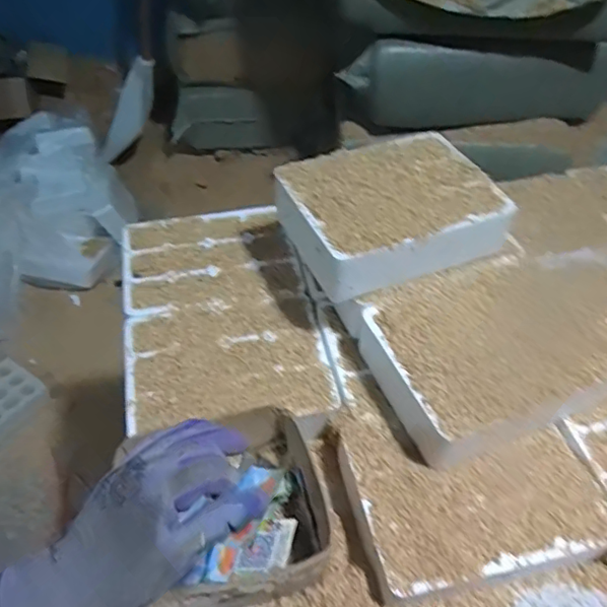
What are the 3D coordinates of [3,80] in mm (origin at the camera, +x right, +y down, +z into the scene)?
(-1112, -826, 2094)

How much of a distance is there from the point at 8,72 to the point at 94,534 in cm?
223.5

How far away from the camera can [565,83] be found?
1.60 m

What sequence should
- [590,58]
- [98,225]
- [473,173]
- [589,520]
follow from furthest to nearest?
[98,225] > [590,58] > [473,173] > [589,520]

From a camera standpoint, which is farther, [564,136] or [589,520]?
[564,136]

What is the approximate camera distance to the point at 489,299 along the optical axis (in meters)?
0.66

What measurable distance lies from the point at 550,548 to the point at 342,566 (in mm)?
208

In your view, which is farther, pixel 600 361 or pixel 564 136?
pixel 564 136

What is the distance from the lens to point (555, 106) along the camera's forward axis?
1.65 metres

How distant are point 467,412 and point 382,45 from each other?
3.825 ft

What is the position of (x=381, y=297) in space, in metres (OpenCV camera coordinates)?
(0.091, -0.007, 0.663)

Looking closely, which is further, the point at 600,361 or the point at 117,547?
the point at 600,361

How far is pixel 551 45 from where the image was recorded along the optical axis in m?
1.49

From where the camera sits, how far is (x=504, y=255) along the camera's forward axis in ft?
2.38

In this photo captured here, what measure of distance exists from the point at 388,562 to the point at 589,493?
0.23 m

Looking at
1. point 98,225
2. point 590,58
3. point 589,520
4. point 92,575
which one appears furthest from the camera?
point 98,225

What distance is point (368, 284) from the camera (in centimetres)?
65.1

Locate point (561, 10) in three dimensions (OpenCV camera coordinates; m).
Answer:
(0.606, -0.687, 1.325)

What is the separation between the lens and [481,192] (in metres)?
0.68

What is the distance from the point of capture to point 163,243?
0.82 metres

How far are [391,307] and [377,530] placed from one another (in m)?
0.24

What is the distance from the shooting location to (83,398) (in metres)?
1.63

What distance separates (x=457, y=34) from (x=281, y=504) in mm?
1310
